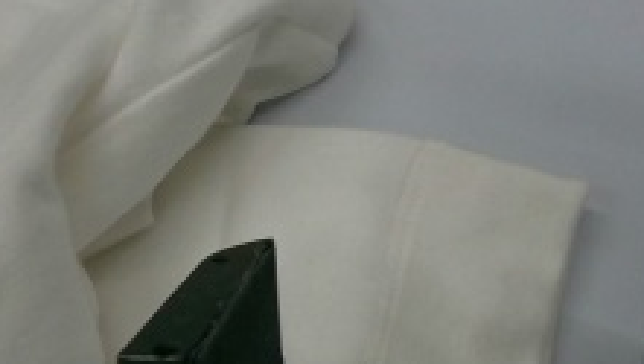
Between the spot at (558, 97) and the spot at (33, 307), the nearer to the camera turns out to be the spot at (33, 307).
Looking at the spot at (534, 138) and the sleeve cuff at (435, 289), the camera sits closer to the sleeve cuff at (435, 289).
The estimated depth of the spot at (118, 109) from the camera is 5.0 inches.
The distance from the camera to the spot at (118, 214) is 5.2 inches.
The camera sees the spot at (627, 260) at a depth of 4.7 inches.
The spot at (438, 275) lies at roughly 4.6 inches from the camera.
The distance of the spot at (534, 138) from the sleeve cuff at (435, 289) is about 2.0 inches.
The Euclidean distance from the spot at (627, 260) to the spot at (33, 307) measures 4.3 inches.
